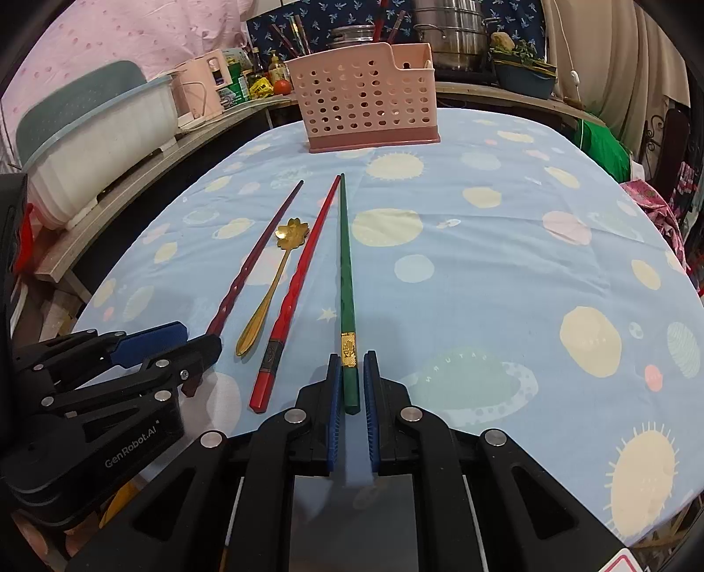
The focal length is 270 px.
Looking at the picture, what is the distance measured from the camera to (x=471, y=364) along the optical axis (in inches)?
4.71

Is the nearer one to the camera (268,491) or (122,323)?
(268,491)

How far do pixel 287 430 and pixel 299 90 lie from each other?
381mm

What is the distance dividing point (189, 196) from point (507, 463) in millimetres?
459

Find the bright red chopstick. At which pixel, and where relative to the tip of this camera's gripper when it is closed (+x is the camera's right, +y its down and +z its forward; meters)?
(300, 273), offset (-0.036, -0.051, 0.048)

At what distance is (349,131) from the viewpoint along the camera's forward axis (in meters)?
0.32

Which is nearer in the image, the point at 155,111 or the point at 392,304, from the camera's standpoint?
the point at 392,304

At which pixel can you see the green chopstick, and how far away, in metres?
(346, 263), 0.175 metres

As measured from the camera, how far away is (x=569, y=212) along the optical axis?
0.588 ft

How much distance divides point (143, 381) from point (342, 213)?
186 millimetres

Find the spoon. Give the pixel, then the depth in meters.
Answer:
(273, 281), 0.181 meters

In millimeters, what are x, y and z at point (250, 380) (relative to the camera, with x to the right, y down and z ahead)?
(-55, 45, 134)

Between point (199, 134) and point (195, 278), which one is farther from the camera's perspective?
point (199, 134)

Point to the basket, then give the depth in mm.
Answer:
[364,101], 282 mm

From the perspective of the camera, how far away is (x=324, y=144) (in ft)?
1.12

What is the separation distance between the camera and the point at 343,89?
0.27 m

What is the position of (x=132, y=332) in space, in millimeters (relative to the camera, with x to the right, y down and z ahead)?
(-189, 31, 175)

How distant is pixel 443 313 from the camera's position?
142 millimetres

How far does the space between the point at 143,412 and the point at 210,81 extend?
982 mm

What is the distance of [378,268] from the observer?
0.17 metres

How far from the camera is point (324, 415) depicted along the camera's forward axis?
0.258 feet
